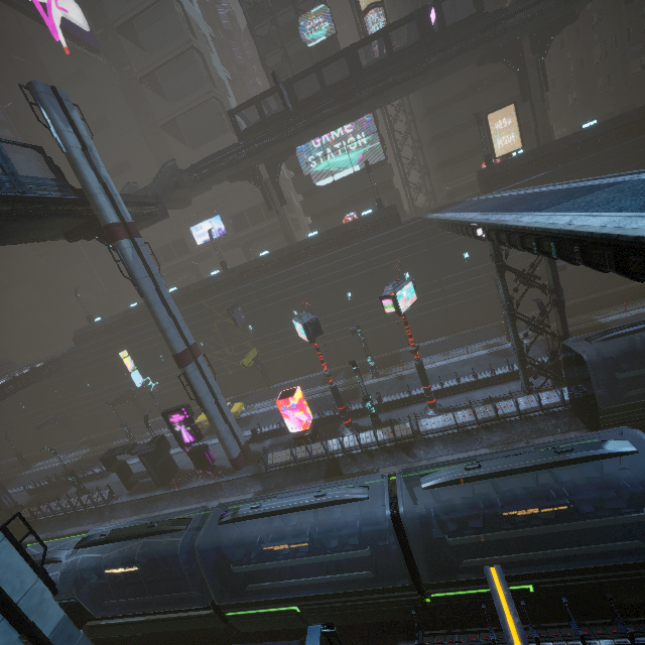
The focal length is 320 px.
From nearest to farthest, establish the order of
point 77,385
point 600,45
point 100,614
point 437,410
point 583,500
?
point 583,500 → point 100,614 → point 437,410 → point 600,45 → point 77,385

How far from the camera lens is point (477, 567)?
37.6 ft

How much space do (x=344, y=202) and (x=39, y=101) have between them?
1193 inches

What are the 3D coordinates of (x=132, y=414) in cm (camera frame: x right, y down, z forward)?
(-2520, 1223, 4278)

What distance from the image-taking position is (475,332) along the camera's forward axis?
31.5 metres

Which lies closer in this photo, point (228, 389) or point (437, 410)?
point (437, 410)

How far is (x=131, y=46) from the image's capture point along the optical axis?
42.3 m

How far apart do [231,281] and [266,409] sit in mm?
14256

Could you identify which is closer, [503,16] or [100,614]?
[100,614]

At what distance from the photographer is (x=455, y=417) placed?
19797mm

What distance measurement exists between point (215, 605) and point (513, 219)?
62.9 feet

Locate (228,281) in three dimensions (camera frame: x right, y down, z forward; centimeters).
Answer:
(-1036, -449, 3547)

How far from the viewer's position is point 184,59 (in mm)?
42406

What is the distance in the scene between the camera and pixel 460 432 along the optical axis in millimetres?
20000

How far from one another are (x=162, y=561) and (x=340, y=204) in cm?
3907

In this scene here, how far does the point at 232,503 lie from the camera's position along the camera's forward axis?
72.3ft

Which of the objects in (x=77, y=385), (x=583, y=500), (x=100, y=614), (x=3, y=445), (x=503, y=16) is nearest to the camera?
(x=583, y=500)

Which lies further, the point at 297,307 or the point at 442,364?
the point at 297,307

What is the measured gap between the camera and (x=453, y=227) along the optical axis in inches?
944

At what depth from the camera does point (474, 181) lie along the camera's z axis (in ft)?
124

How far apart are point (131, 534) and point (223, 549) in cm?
466

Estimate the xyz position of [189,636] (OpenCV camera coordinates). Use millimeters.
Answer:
(-6305, 14936, 15344)

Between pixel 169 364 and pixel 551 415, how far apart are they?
38017 millimetres
